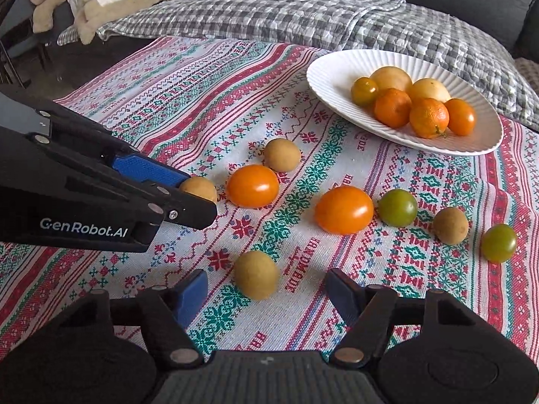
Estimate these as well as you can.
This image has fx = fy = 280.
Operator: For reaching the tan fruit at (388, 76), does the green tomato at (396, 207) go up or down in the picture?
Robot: up
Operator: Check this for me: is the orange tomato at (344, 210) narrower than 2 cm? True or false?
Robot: False
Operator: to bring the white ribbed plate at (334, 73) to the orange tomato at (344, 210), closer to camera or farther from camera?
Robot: closer
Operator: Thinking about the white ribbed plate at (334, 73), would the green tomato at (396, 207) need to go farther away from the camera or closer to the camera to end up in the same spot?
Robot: farther
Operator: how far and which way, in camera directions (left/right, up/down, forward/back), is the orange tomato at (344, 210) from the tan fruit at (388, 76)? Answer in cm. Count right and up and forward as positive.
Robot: (-7.5, -13.4, -7.3)
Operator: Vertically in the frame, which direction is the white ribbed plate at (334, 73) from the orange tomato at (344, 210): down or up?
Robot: up
